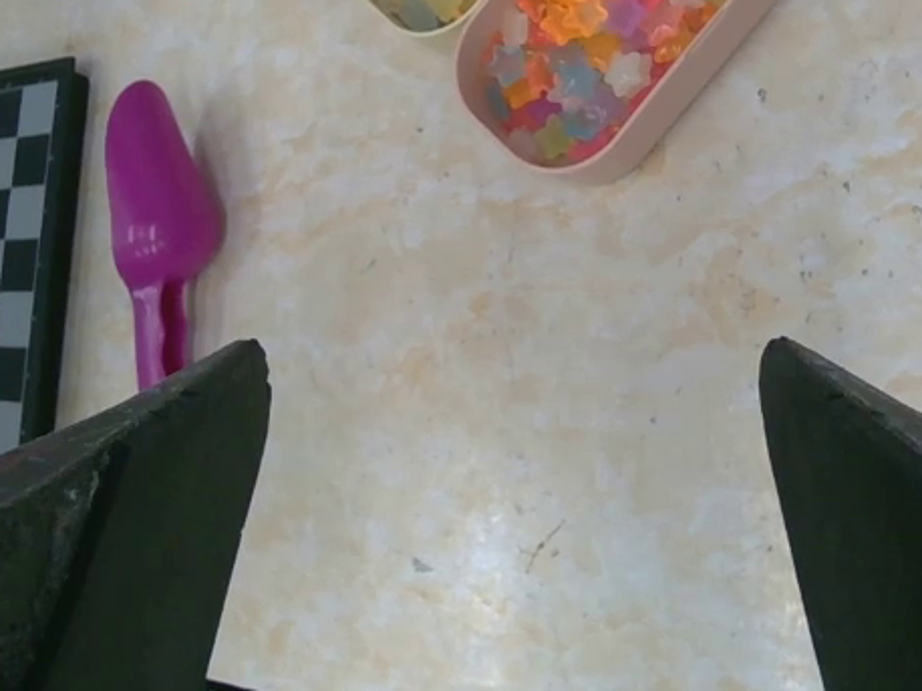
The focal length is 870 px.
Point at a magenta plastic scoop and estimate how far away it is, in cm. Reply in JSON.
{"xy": [164, 212], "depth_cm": 48.5}
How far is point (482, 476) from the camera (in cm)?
42.5
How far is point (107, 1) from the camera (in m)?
0.604
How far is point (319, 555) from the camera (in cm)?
46.1
